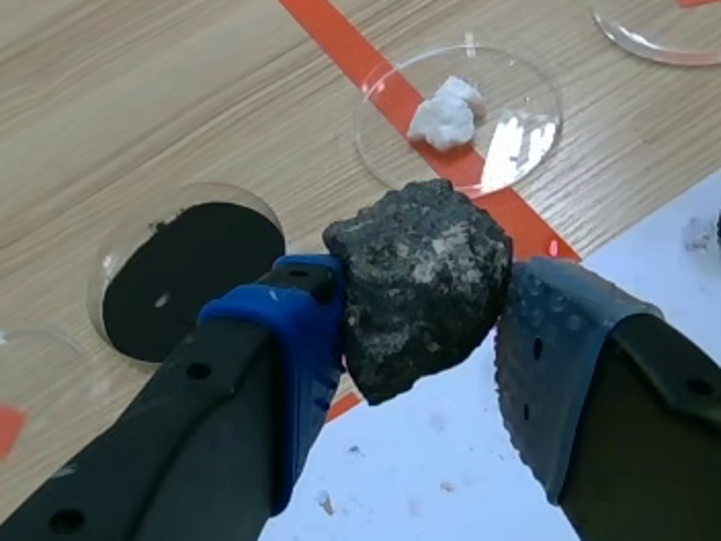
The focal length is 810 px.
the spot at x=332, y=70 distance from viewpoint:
15.4 inches
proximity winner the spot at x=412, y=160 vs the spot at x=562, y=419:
the spot at x=562, y=419
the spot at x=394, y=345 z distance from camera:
4.8 inches
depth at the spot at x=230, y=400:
3.8 inches
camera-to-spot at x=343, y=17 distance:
16.2 inches
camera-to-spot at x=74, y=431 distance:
12.3 inches
